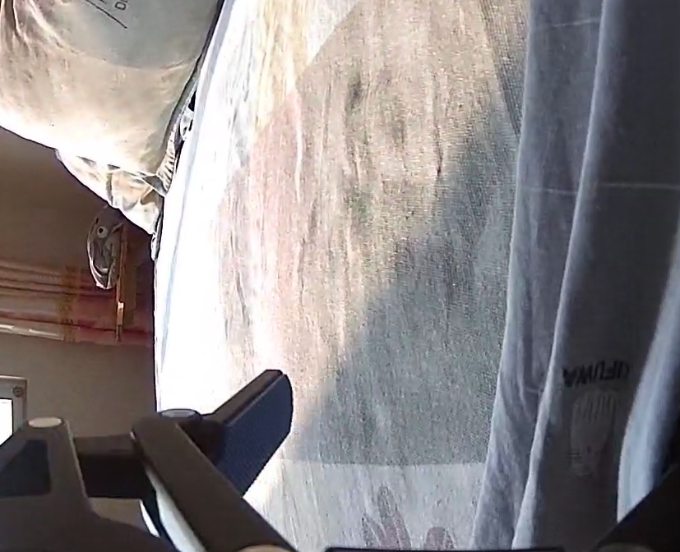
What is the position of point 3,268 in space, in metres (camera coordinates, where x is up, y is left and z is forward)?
(0.010, 1.284, 2.074)

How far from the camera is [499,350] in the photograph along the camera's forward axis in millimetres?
180

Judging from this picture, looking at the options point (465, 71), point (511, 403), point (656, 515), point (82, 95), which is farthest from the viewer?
point (82, 95)

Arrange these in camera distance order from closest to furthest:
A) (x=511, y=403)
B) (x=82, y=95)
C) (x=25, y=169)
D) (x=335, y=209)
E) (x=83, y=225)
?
1. (x=511, y=403)
2. (x=335, y=209)
3. (x=82, y=95)
4. (x=25, y=169)
5. (x=83, y=225)

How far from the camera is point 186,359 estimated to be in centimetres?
78.7

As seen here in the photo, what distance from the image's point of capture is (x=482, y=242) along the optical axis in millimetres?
192

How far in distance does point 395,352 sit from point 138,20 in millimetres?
660

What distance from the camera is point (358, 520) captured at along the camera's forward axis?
0.27 metres

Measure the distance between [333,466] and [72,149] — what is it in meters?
0.88

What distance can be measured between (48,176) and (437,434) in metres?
2.22

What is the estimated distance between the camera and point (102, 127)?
3.004ft

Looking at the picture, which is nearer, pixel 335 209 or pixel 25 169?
pixel 335 209

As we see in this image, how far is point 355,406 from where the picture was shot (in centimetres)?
27.7

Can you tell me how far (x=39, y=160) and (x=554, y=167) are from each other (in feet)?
7.01

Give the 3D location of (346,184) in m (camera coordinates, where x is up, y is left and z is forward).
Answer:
(0.045, -0.003, 0.301)

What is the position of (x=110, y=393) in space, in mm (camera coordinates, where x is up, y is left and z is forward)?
(-452, 893, 2224)

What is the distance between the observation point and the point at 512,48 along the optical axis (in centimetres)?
17.9

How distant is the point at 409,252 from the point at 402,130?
53mm

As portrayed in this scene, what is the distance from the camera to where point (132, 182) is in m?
1.34

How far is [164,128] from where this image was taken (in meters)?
0.98

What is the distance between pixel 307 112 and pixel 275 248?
91 millimetres

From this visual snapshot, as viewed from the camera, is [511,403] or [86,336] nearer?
[511,403]

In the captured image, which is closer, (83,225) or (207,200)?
(207,200)
